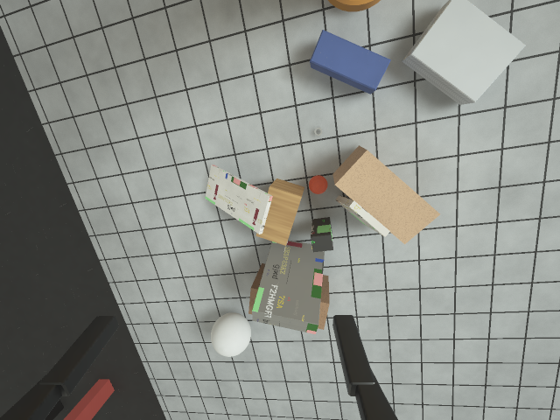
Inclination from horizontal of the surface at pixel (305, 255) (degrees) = 66
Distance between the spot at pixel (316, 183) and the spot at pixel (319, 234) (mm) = 69
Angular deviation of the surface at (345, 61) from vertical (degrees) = 90
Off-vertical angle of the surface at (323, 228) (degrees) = 0
